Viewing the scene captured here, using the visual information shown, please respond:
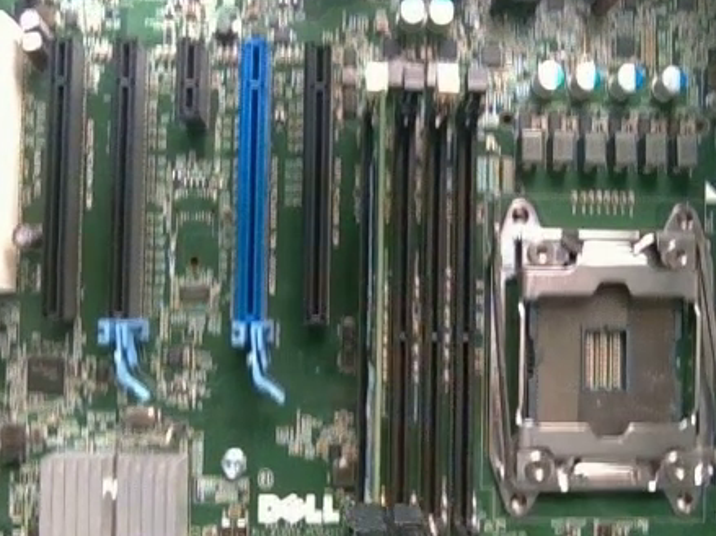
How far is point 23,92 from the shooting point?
0.688 feet

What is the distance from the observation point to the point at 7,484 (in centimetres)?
20.4

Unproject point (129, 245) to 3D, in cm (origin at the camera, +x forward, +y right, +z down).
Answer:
(20.3, -7.2, -0.7)

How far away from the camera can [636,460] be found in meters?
0.208

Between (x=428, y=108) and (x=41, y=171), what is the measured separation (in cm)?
12.8

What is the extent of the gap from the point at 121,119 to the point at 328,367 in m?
0.103

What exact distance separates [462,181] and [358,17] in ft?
0.216

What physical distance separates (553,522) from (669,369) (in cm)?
6.4

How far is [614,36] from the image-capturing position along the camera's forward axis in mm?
219

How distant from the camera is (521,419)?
20.8 cm

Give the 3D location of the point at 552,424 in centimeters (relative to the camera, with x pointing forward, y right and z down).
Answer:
(20.8, 6.3, 5.1)

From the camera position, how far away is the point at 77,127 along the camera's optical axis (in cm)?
20.6

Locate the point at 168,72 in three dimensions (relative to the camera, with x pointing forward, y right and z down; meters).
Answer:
(0.213, -0.063, -0.065)

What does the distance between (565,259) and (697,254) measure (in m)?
0.045

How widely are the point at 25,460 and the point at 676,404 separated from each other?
0.214 metres

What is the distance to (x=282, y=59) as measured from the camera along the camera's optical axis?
0.215 meters

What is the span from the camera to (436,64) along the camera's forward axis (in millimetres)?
211

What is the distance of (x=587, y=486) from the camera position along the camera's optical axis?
8.15 inches
